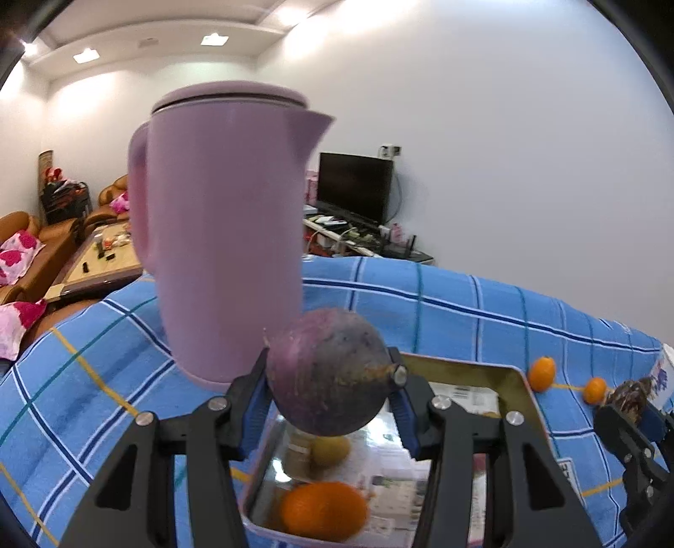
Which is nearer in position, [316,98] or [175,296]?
[175,296]

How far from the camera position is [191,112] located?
10.4 centimetres

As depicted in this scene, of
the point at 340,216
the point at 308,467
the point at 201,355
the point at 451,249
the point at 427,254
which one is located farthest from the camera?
the point at 340,216

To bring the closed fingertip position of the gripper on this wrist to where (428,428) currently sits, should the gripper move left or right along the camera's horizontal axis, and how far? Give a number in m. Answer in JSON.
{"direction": "right", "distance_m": 0.032}

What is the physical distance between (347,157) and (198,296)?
6.173 feet

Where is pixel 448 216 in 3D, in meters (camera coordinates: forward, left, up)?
(1.394, -0.714, 0.433)

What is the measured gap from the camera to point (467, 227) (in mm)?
1313

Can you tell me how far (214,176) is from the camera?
0.414 ft

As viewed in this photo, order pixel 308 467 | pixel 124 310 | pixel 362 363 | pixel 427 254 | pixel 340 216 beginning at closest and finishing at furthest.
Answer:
1. pixel 362 363
2. pixel 308 467
3. pixel 124 310
4. pixel 427 254
5. pixel 340 216

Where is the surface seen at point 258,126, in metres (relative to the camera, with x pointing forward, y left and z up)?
(0.121, 0.040, 0.091)

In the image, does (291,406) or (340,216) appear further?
(340,216)

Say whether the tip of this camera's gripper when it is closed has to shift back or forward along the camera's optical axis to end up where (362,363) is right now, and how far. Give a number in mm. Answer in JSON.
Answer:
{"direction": "back", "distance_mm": 48}

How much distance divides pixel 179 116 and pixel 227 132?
3.4 centimetres

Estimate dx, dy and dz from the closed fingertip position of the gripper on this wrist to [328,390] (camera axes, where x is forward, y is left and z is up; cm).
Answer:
(-5.0, 0.0, 0.1)

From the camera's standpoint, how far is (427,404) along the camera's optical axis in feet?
0.254

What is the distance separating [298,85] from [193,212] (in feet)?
10.086

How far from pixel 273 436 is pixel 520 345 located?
0.972ft

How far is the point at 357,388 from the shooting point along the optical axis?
8.1cm

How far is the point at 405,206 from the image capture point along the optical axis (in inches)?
64.06

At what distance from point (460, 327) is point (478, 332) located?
0.026m

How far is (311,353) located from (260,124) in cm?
12.4

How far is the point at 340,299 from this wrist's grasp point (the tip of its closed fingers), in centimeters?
17.1

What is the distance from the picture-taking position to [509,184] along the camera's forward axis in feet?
3.389

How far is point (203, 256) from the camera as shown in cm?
14.7

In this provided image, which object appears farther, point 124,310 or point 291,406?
point 124,310

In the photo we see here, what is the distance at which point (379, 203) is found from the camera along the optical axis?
163.4 centimetres

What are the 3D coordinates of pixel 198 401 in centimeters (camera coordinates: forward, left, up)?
(18.2, 11.1, -9.5)
